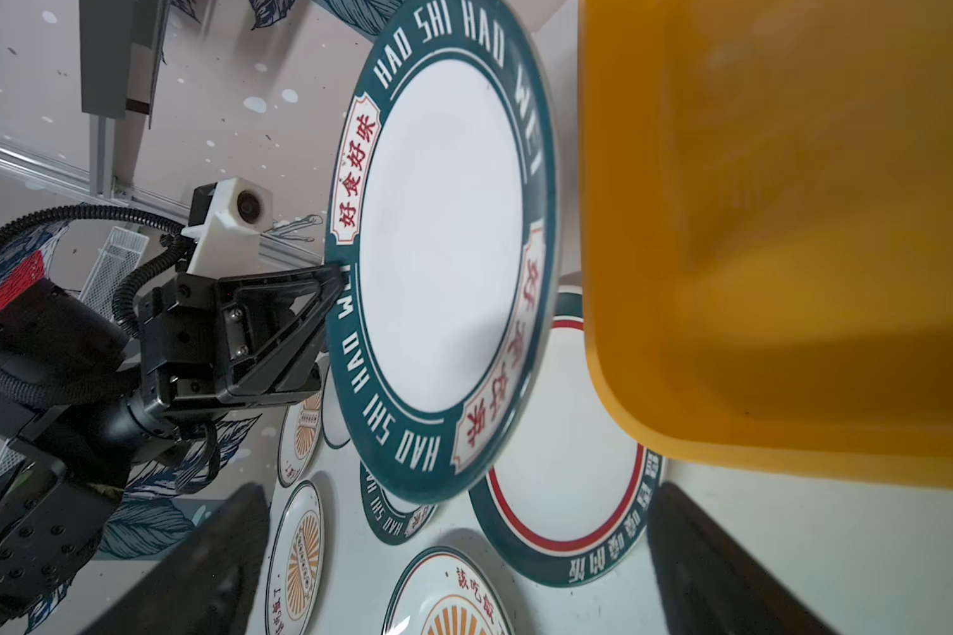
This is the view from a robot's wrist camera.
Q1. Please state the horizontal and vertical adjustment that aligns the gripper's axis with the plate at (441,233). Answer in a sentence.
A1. You'd move 0.4 centimetres to the left and 2.1 centimetres up.

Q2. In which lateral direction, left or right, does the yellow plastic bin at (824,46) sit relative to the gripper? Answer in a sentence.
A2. Pretty sure it's right.

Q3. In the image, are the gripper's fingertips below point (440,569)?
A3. No.

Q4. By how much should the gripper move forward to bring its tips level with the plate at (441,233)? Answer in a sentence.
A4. I'd say 9.2 centimetres.

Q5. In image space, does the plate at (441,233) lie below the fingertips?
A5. No.

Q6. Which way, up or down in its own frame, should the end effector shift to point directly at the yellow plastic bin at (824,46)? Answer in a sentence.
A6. Shift up.

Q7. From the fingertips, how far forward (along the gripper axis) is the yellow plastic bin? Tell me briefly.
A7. 19.5 centimetres along the approach axis.

